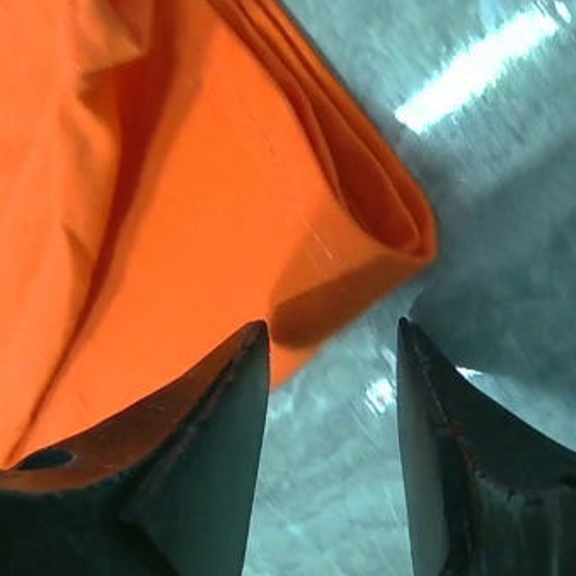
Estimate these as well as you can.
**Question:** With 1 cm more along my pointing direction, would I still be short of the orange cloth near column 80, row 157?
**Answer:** yep

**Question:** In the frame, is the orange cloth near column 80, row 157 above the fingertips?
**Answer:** yep

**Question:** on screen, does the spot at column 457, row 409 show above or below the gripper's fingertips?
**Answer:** below

